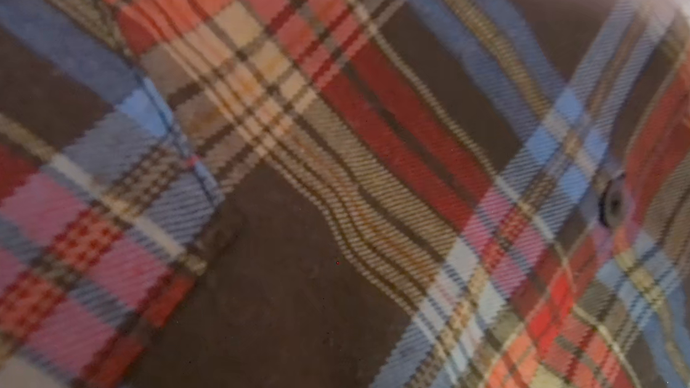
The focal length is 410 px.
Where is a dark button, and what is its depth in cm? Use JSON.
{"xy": [612, 210], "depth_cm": 12.7}
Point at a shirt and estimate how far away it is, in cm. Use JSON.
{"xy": [210, 194], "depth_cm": 7.5}
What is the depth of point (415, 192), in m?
0.10
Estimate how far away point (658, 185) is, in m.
0.14
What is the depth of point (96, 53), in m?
0.07
